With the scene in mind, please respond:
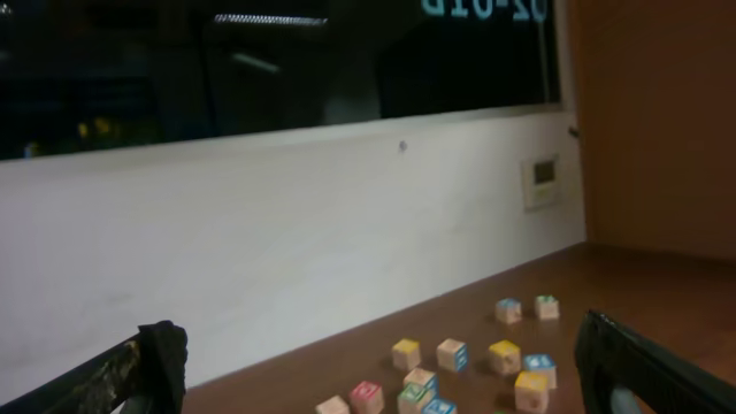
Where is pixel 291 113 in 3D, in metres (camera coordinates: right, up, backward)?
(-0.139, 0.171, -0.675)

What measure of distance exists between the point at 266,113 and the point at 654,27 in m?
0.889

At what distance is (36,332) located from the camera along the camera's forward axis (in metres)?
0.504

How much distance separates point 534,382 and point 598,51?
2.915ft

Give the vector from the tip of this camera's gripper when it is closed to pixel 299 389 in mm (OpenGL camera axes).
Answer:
(-101, -237, -459)

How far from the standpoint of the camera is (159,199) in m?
0.563

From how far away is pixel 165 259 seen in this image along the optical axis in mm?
571

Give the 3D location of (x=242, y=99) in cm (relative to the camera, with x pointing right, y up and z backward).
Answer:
(-21.5, 18.5, -63.5)

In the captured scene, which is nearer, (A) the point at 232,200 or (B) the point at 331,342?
(A) the point at 232,200

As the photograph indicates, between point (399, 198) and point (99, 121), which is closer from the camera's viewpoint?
point (99, 121)

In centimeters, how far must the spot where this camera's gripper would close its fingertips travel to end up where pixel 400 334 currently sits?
61.9

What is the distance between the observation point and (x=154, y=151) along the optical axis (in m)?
0.558

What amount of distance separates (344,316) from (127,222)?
402mm

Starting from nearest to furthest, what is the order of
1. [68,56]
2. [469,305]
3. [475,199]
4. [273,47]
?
[68,56]
[273,47]
[469,305]
[475,199]

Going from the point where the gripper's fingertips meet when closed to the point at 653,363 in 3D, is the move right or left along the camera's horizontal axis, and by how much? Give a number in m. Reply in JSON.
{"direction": "right", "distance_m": 0.054}

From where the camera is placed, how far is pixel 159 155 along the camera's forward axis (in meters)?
0.561

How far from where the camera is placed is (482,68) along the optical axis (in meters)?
0.886

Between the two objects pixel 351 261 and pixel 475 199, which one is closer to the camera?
pixel 351 261

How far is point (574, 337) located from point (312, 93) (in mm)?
606

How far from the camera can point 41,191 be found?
19.63 inches

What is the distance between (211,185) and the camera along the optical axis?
23.46 inches

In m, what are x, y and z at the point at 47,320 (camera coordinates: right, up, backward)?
(-0.441, -0.155, -0.508)

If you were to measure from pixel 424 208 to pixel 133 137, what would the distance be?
1.768 ft

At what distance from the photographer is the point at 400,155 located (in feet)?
2.485

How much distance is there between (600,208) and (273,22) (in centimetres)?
93.6

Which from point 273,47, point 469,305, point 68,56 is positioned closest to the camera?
point 68,56

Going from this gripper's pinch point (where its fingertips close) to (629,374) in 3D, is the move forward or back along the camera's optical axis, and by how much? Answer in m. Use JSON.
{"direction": "back", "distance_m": 0.023}
